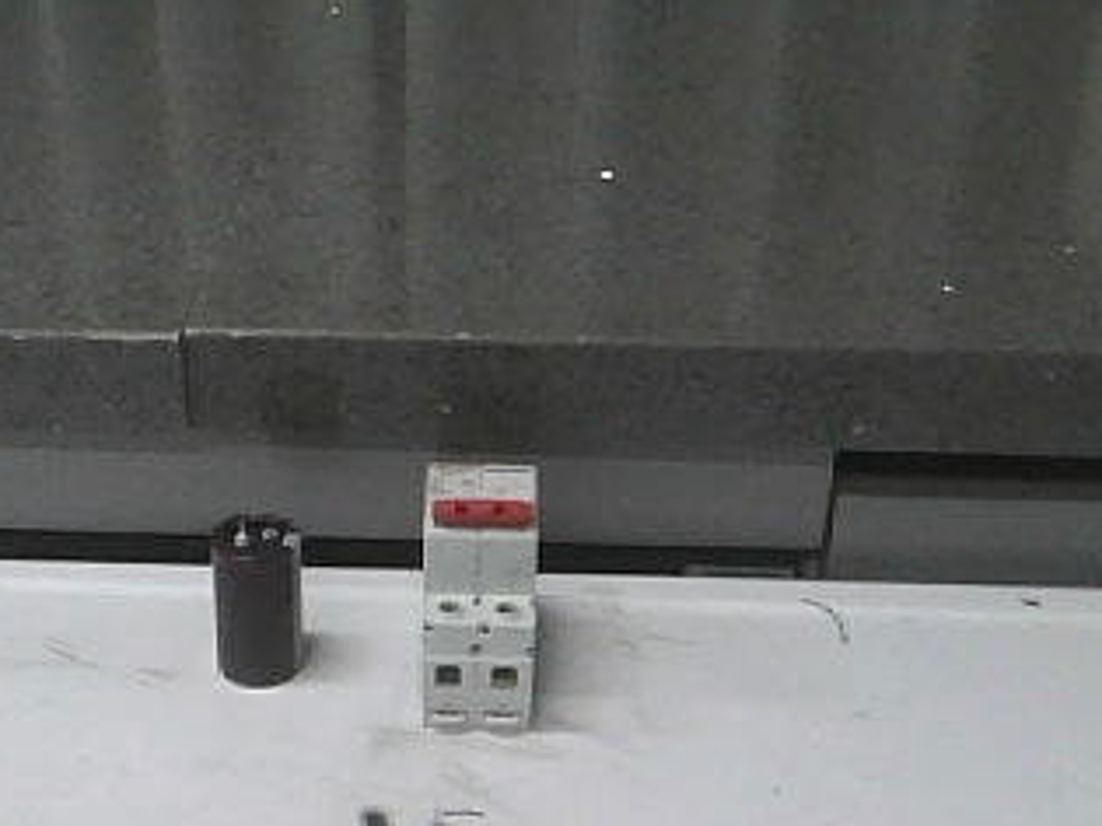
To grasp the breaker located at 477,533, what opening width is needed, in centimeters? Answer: Maybe 3.4 cm.
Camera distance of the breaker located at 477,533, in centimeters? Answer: It's 52.7 cm away.
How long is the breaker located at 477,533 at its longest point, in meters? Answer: Somewhere around 0.083 m.
